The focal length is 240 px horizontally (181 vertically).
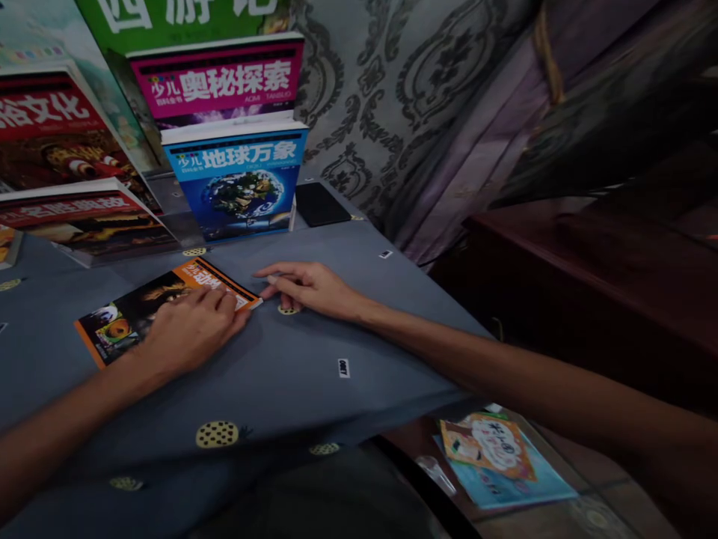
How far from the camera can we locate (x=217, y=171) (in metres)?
0.229

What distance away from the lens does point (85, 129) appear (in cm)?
13.9

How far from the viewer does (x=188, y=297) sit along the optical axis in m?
0.208

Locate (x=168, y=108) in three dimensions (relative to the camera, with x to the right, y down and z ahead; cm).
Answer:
(-16.8, -20.8, 17.5)

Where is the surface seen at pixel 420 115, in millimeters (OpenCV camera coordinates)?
(136, -516, 735)

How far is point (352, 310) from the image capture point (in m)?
0.258

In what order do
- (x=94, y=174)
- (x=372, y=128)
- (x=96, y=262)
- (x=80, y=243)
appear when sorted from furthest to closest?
(x=372, y=128), (x=96, y=262), (x=80, y=243), (x=94, y=174)

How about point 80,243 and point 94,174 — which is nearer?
point 94,174

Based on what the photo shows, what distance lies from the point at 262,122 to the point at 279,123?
0.060ft

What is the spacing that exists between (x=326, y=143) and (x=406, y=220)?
1.653 feet

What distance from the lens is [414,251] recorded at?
115.6 cm

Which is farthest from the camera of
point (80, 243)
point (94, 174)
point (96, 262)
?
point (96, 262)

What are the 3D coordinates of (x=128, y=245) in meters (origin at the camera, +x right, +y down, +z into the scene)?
(-0.335, -0.051, 0.259)

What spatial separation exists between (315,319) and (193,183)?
0.267 m

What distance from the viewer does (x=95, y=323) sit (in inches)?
7.65

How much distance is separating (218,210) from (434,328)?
304 millimetres

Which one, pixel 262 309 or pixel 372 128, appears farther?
pixel 372 128

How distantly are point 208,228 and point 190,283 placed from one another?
0.117 m

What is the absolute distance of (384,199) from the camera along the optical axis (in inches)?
39.25

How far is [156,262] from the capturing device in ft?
0.953

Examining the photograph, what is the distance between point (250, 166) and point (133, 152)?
0.517ft

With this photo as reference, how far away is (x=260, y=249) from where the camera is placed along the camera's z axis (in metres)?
0.358
